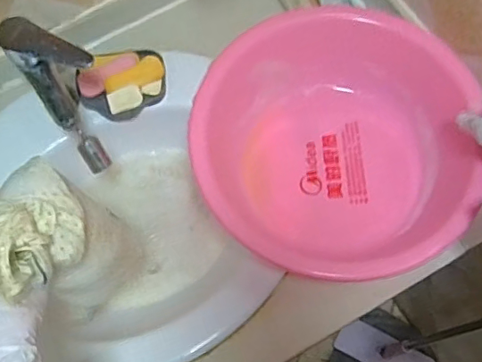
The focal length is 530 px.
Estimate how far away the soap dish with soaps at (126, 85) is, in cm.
74.2
